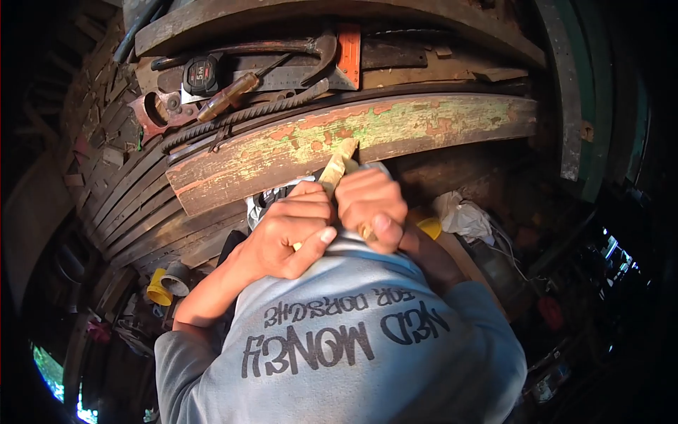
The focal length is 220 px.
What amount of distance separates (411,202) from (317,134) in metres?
1.28

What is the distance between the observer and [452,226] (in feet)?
4.86

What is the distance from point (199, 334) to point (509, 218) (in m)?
2.26

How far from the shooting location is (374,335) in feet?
0.50

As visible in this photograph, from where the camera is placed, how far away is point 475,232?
1.35m

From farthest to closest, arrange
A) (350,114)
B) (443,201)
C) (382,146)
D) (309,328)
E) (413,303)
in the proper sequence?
(443,201) → (382,146) → (350,114) → (413,303) → (309,328)

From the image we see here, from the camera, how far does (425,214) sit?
152.5 cm

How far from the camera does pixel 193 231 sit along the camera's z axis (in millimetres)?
1403

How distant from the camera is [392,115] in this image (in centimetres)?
33.3

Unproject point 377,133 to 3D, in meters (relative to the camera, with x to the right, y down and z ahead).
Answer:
(0.071, -0.143, 0.349)

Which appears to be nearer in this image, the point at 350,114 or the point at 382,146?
the point at 350,114

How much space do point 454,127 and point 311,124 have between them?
283 millimetres

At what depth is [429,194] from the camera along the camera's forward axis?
1.49 meters

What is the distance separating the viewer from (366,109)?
32.1 cm

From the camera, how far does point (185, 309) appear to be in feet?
0.87

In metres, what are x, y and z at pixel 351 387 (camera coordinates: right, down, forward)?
(0.011, 0.122, 0.120)

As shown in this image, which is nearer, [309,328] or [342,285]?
[309,328]

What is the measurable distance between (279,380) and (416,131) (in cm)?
41.0

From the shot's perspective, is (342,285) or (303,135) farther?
(303,135)

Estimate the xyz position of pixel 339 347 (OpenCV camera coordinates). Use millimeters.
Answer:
(2, 101, 148)

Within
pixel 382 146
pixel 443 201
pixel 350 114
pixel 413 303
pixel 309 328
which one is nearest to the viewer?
pixel 309 328

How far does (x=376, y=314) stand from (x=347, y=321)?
0.03m

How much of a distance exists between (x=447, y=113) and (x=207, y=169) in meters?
0.45
